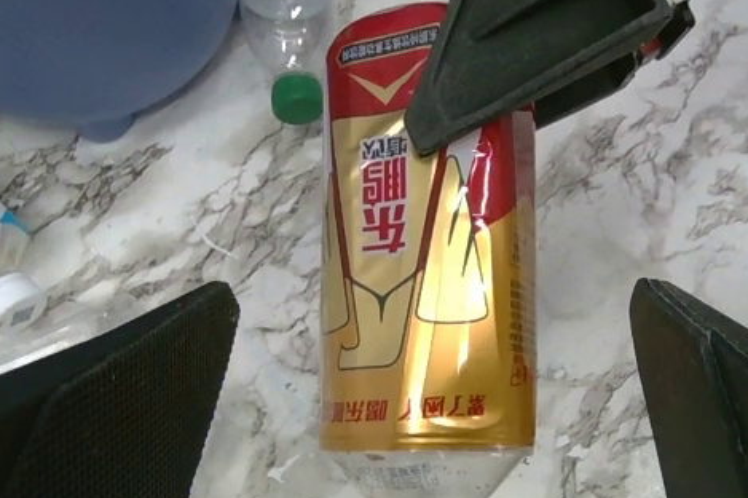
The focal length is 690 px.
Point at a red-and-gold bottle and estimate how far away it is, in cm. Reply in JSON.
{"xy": [429, 343], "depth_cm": 18.9}
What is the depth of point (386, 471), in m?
0.184
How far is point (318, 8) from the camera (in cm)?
45.4
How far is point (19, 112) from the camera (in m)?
0.385
